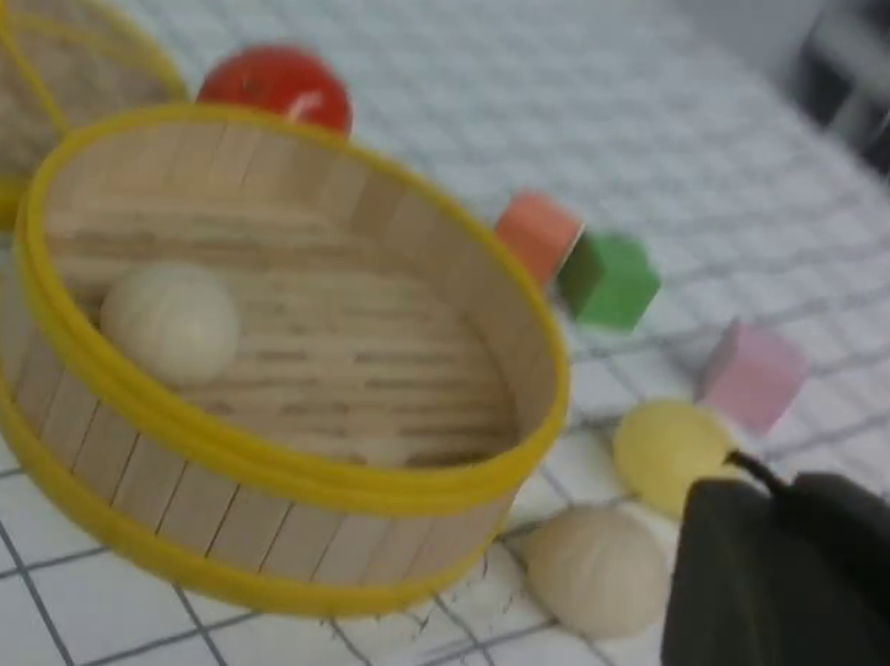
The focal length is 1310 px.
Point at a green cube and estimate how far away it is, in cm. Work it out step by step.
Location: (609, 279)
Endpoints: (581, 323), (635, 240)
Apparent size = sqrt((635 - 581)**2 + (323 - 240)**2) = 99 px
Physical size ~ 5.1 cm
Distance from the camera = focal length * physical size / apparent size = 1310 * 5.1 / 99 = 67.5 cm
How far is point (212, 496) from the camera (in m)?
0.417
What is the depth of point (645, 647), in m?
0.494
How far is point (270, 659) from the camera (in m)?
0.429
